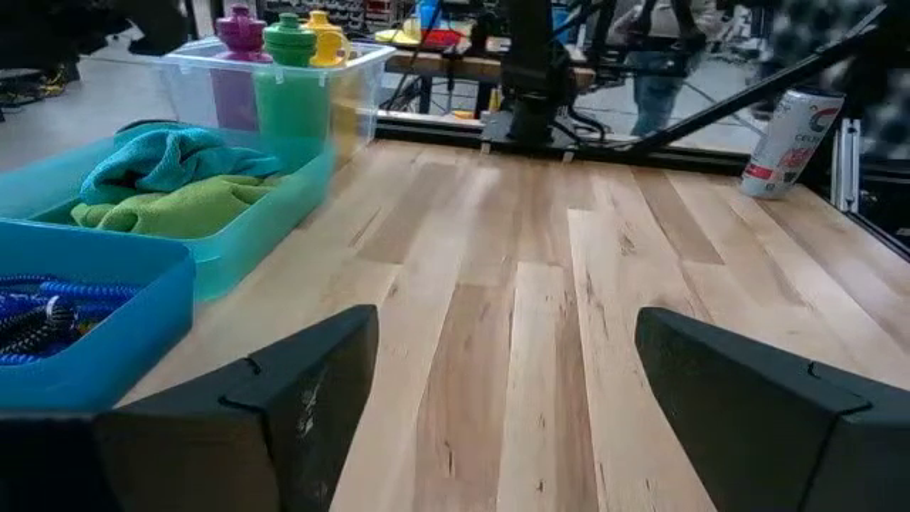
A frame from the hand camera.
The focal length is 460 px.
Across, is the can bigger than 9.4 centimeters?
A) Yes B) No
B
Looking at this photo, is the lime-green cloth seen at [185, 214] or the blue bin seen at [77, 381] farther from where the picture was taken?
A) the blue bin B) the lime-green cloth
B
